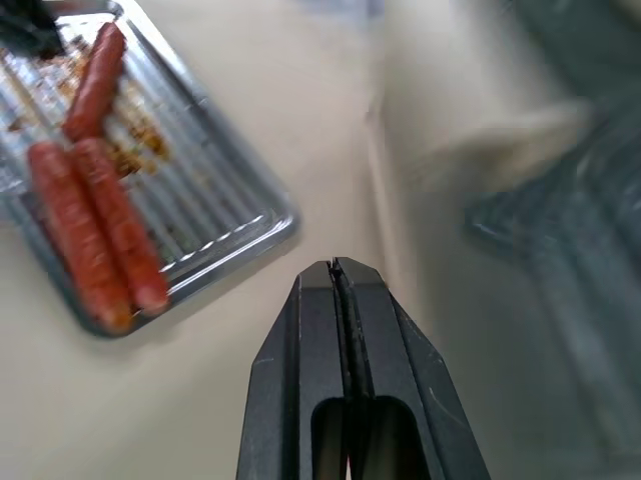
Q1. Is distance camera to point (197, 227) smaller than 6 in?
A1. no

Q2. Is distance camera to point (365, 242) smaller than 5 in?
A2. no

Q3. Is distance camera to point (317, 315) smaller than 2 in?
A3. no

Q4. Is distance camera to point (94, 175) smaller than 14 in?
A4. yes

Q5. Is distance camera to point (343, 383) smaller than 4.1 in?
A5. yes

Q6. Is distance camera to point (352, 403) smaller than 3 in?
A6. yes

